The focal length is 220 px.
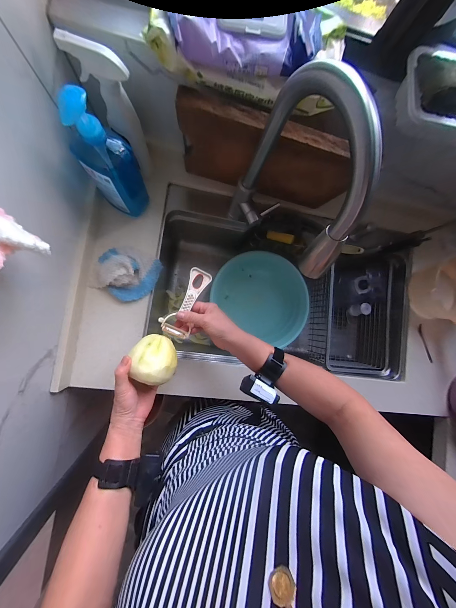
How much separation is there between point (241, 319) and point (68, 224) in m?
0.594

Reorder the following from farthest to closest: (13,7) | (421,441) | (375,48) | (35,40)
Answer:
(421,441) → (375,48) → (35,40) → (13,7)

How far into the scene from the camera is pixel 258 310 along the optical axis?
2.705ft

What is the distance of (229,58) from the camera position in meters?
0.309

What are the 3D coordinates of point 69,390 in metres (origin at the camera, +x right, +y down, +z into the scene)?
(-0.391, 0.213, 0.543)

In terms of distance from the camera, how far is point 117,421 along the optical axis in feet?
1.225

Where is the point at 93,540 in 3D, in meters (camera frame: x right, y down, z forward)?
(-0.178, 0.312, 0.290)

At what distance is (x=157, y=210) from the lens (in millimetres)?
565

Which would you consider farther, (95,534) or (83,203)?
(83,203)

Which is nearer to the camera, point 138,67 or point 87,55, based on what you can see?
point 87,55

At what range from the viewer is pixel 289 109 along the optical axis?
0.300 m

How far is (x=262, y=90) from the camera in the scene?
344 mm

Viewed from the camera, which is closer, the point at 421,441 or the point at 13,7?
the point at 13,7

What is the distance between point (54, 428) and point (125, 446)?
0.274 meters

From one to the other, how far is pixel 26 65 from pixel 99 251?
0.306 m

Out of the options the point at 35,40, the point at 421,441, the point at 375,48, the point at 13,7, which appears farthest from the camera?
the point at 421,441

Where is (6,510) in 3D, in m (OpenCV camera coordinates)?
(-0.394, 0.368, 0.392)

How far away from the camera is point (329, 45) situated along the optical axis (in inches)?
13.60

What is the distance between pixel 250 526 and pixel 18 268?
0.458 metres

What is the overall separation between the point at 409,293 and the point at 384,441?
60.6cm

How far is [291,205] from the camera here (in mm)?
622

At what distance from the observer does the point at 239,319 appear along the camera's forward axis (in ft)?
2.787

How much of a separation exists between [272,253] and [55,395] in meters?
0.686
